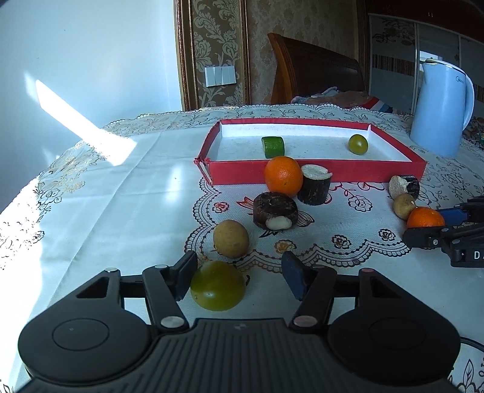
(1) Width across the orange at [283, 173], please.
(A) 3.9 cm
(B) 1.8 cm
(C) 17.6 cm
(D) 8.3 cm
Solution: A
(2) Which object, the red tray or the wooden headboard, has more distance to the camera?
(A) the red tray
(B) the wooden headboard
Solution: B
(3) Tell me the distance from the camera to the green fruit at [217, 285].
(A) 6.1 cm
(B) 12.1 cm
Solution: B
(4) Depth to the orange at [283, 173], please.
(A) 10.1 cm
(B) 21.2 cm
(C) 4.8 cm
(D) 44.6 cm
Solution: B
